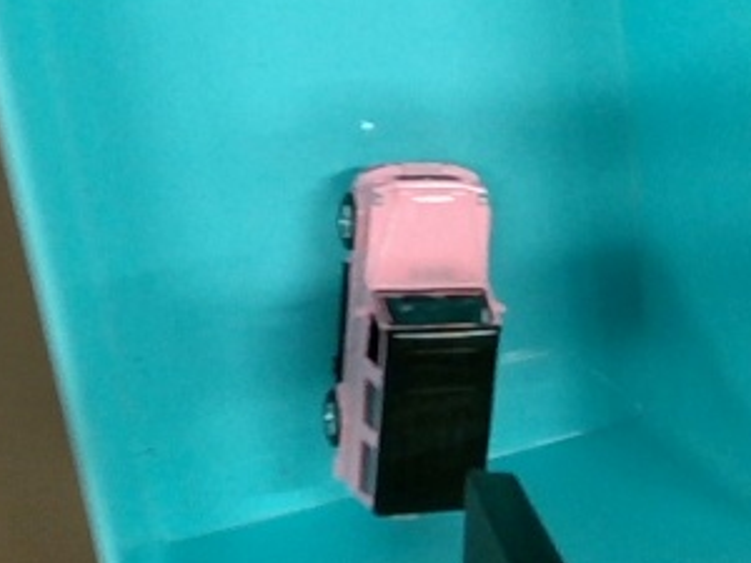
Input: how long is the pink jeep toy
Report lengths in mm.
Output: 127 millimetres
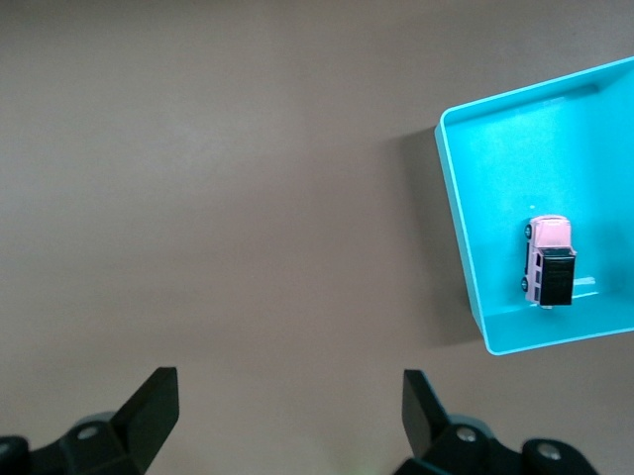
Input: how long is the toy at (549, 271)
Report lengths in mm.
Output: 129 millimetres
